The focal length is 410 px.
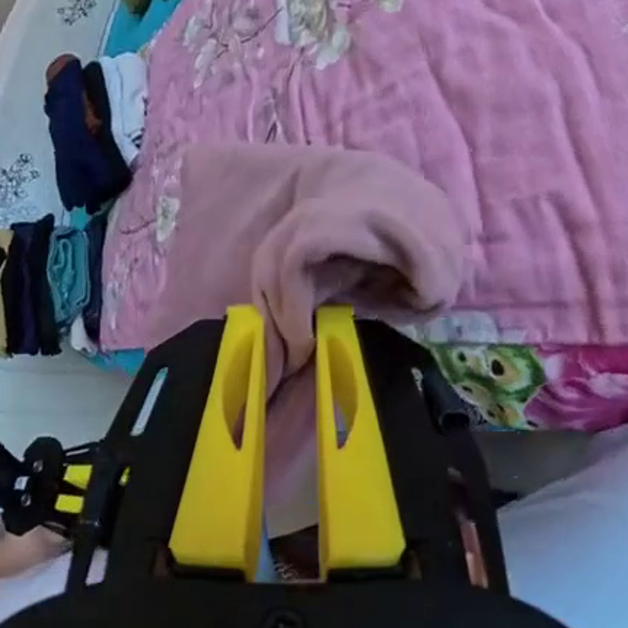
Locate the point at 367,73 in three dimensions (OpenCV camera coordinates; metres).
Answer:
(0.044, -0.187, 0.287)

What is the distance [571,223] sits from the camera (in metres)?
0.180

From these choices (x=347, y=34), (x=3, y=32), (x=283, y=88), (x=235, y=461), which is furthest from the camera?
(x=3, y=32)

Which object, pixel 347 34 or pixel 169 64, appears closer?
pixel 347 34

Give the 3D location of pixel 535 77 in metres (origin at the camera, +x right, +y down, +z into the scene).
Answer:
(0.127, -0.131, 0.190)

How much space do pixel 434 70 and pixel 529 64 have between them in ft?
0.224

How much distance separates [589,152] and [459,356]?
14.0 centimetres

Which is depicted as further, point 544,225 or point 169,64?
point 169,64

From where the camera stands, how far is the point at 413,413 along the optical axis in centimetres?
8.3

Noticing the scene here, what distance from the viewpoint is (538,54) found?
0.617ft

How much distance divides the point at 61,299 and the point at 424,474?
2.842ft

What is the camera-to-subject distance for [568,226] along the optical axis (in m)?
0.181

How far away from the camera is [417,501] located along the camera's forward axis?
6.7 cm

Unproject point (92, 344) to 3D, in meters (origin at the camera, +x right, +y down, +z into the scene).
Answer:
(-0.484, 0.069, 0.814)

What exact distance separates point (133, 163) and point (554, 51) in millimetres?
737

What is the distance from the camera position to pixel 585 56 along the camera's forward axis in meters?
0.167

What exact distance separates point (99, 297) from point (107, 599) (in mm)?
855

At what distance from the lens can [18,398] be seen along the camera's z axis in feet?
3.758

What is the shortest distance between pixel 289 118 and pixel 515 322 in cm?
28.0

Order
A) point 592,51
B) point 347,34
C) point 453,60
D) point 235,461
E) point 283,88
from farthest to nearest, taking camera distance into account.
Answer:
point 283,88 → point 347,34 → point 453,60 → point 592,51 → point 235,461

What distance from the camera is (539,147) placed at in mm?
190

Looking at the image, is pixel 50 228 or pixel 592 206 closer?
pixel 592 206

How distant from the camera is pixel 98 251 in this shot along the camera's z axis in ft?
2.647
